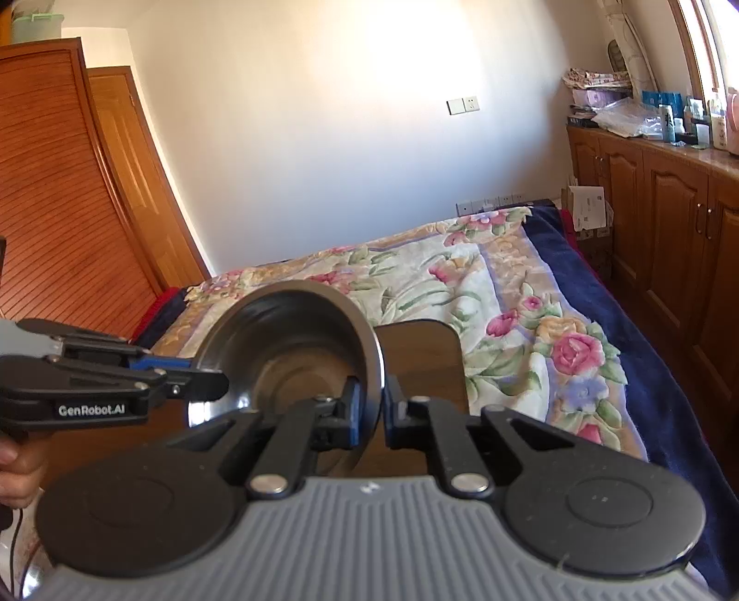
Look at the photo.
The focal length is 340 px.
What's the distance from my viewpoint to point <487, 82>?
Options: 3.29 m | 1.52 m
1.52 m
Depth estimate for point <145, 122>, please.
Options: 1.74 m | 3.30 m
1.74 m
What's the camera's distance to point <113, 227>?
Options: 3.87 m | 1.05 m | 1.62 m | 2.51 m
1.05 m
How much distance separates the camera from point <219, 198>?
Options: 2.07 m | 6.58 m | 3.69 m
2.07 m
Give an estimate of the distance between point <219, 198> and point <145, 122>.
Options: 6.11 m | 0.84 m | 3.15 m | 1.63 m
0.84 m
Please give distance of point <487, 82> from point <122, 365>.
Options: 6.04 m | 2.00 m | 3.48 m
2.00 m
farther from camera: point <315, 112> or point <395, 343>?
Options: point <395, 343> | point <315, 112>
point <315, 112>
